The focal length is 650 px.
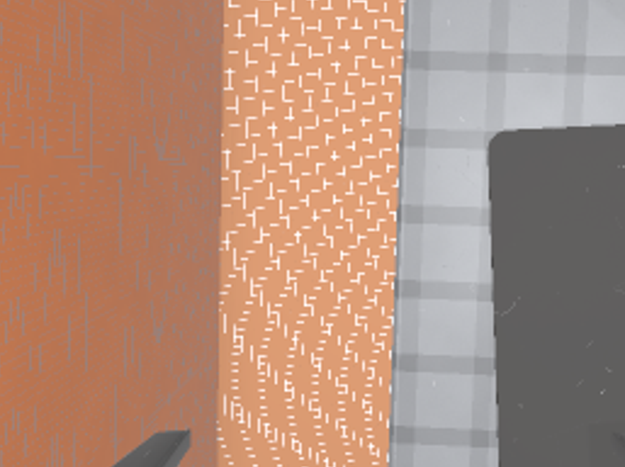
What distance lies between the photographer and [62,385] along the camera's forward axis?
27.17 inches

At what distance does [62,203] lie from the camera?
670 millimetres

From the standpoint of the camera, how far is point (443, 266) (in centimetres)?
27.8

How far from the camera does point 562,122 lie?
264 millimetres

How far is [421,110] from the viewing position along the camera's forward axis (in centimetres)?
27.2

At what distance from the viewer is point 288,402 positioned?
1236 mm

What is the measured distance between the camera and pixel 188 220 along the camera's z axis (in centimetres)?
104.1
